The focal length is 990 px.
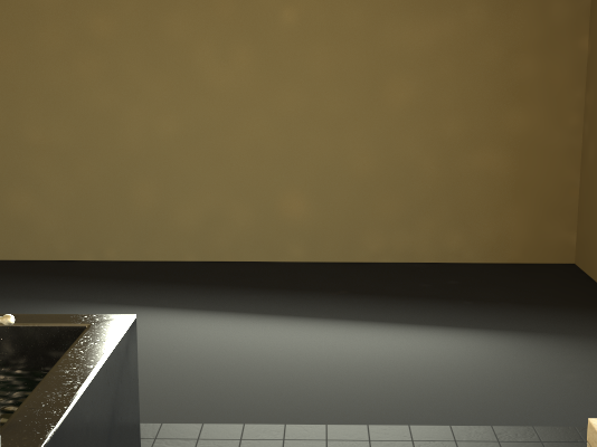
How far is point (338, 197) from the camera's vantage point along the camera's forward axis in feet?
21.4

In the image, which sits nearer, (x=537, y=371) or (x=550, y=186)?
(x=537, y=371)

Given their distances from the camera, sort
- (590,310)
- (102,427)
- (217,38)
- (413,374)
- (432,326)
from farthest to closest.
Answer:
(217,38)
(590,310)
(432,326)
(413,374)
(102,427)

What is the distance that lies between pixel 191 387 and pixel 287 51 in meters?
2.89

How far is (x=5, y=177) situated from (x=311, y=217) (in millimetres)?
2024

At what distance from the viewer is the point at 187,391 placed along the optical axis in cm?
406

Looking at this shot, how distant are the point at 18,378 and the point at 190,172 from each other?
169 inches

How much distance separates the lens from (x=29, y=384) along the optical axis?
2.23m

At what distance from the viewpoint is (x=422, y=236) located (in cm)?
655

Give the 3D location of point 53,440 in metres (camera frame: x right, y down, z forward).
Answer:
(-0.41, 0.36, 1.65)

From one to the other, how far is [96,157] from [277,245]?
1.31 m

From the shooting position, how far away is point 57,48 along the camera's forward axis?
640 cm

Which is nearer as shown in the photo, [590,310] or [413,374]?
[413,374]

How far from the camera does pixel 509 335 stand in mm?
4871

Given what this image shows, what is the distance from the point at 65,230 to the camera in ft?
21.6

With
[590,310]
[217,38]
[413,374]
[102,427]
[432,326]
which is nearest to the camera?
[102,427]

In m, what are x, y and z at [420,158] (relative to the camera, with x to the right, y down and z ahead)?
(0.80, -0.42, 6.46)

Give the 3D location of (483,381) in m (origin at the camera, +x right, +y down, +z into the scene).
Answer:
(0.79, 0.67, 4.19)

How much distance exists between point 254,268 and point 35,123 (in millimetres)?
1705

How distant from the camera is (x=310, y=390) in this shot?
13.4 feet

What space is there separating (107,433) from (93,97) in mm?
4640

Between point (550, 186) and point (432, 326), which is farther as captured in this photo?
point (550, 186)

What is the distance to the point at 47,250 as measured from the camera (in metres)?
6.63
